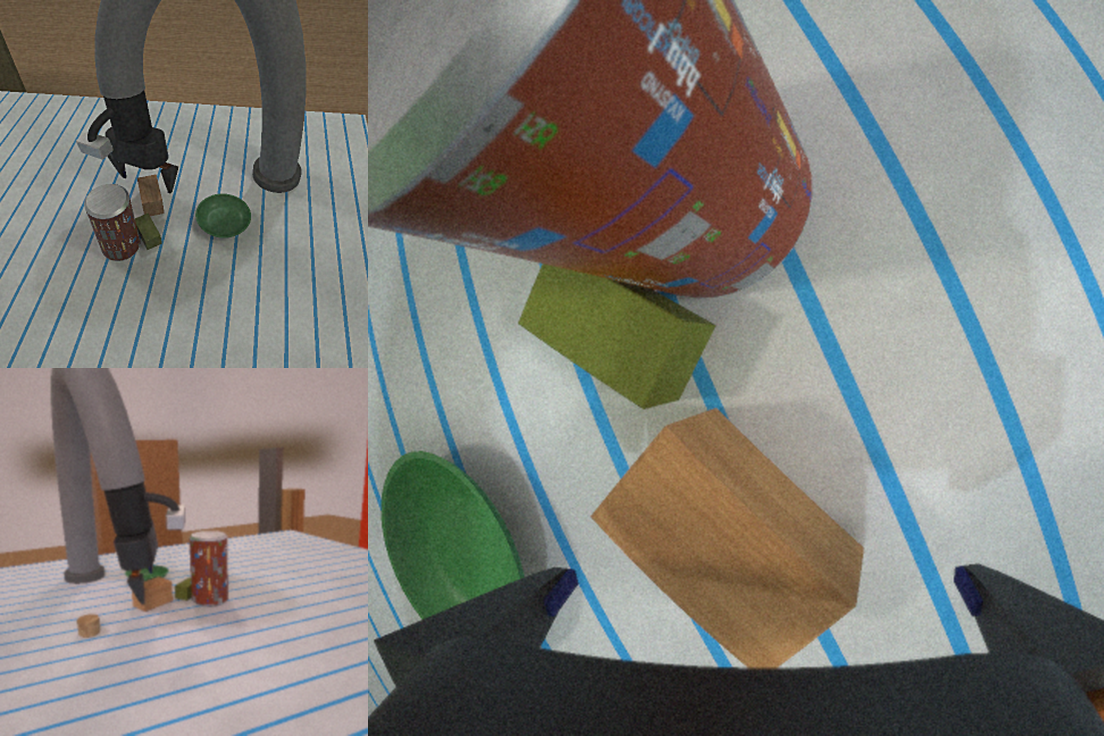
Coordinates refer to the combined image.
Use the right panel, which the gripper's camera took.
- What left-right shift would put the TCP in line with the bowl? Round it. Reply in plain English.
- 0.15 m left, more or less.
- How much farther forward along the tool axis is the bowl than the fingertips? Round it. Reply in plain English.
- Approximately 0.06 m.
